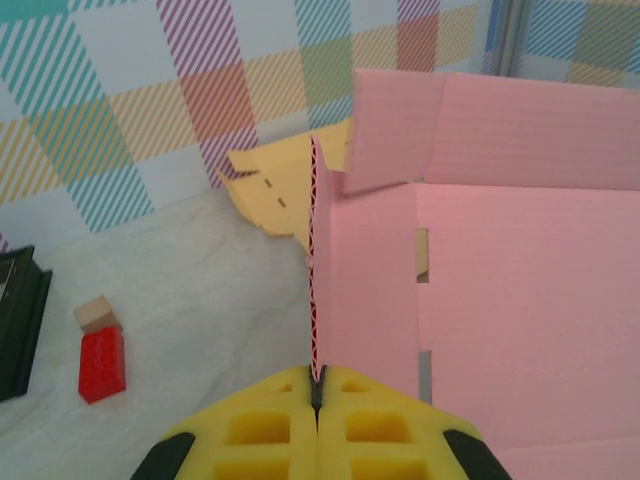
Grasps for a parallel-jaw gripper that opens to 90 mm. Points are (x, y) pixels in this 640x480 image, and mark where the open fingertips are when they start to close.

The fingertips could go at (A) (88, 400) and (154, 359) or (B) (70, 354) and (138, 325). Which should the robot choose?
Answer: B

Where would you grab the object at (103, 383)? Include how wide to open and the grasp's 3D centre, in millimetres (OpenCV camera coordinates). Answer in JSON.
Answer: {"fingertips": [[76, 359], [133, 338]], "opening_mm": 52, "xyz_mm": [-197, 102, 368]}

